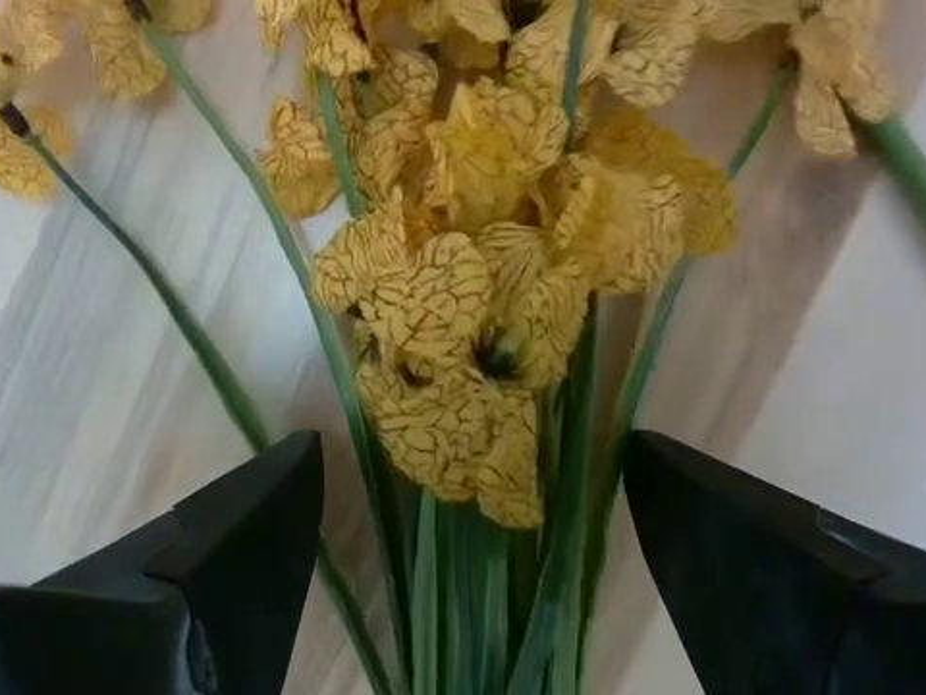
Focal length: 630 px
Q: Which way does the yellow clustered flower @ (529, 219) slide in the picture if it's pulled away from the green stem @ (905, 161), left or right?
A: left
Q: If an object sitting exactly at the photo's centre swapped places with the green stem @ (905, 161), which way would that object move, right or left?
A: right
